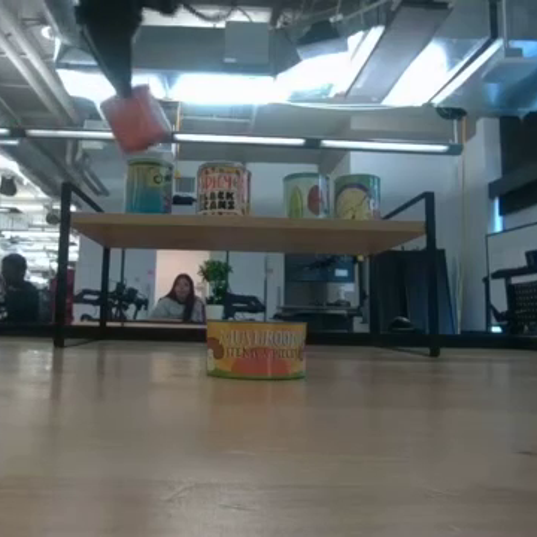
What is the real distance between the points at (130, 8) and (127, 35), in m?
0.025
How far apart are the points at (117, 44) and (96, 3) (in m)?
0.041
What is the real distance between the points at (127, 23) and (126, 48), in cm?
2.5
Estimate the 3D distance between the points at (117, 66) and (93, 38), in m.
0.034
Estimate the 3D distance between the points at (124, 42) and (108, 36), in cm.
1.7
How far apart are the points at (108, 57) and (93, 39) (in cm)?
2.1
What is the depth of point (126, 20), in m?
0.479
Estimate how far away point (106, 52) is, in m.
0.497
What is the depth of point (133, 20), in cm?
48.1
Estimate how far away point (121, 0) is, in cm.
47.7
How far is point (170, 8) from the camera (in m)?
0.534
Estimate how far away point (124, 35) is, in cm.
49.6
